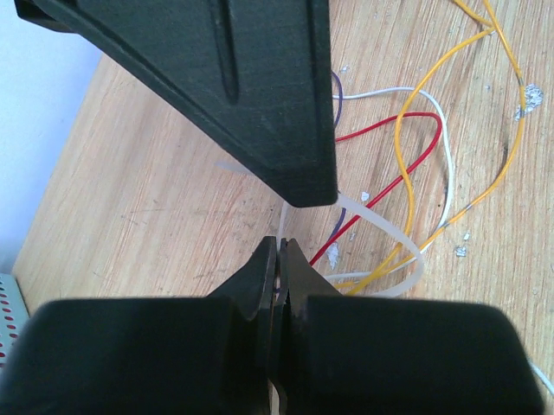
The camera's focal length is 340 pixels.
Tell me if the spot at <479, 202> is farther away than the spot at <508, 334>. Answer yes or no. -> Yes
Less than 0.32 m from the camera: is that where the spot at <338, 152> is? Answer yes or no. -> Yes
Checking: how far is the spot at <288, 99> from my camera right now? Tell me briefly. -> 0.07 m, roughly.
From where the camera stands, is the spot at <476, 175> or the spot at <10, 212> closer? Answer in a sentence. -> The spot at <476, 175> is closer to the camera.
What's the camera's distance to the spot at <277, 178>? Tell me briefly. -> Depth: 0.09 m.
Length of the straight line joining the spot at <277, 178> and the spot at <479, 202>? Answer in a sentence. -> It comes to 0.11 m.
How far off is the spot at <10, 212> from the spot at <338, 152>? Tell me briefly. -> roughly 0.49 m
